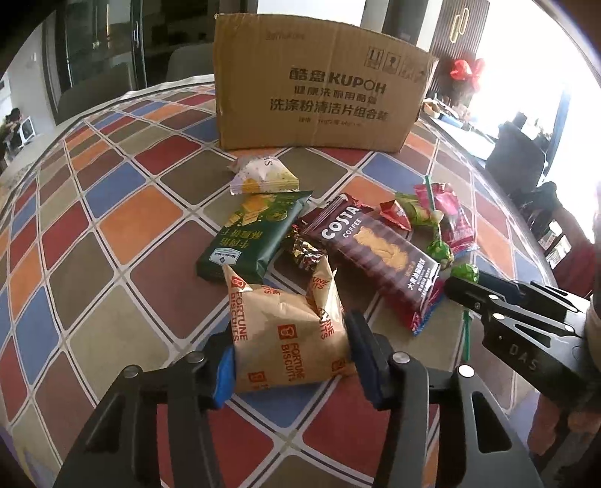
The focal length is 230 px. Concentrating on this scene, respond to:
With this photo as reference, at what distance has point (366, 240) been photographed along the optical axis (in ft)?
0.46

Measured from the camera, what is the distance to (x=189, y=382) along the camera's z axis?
0.06m

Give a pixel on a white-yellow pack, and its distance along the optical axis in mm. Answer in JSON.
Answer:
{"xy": [263, 175], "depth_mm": 160}

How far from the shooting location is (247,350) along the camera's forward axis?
0.09m

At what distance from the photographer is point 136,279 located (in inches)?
5.17

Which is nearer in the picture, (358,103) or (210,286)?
(210,286)

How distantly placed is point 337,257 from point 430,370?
83mm

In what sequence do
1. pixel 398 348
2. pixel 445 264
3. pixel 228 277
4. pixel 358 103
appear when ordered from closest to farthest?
pixel 228 277, pixel 398 348, pixel 445 264, pixel 358 103

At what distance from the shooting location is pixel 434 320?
0.14 meters

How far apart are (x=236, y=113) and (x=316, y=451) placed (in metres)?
0.27

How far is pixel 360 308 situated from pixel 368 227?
0.173 ft

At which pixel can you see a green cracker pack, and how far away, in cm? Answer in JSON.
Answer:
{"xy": [255, 233], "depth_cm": 13.6}

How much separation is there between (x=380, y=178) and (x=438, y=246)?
10.6 cm

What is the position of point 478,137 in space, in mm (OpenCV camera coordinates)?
(2180, -1416, 1868)

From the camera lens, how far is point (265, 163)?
160 millimetres

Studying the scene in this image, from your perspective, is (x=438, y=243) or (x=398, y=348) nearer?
(x=398, y=348)

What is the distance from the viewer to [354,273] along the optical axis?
0.441 ft

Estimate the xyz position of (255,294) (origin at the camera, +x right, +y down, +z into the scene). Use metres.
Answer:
(-0.018, 0.017, 0.096)

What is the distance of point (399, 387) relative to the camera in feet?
0.21
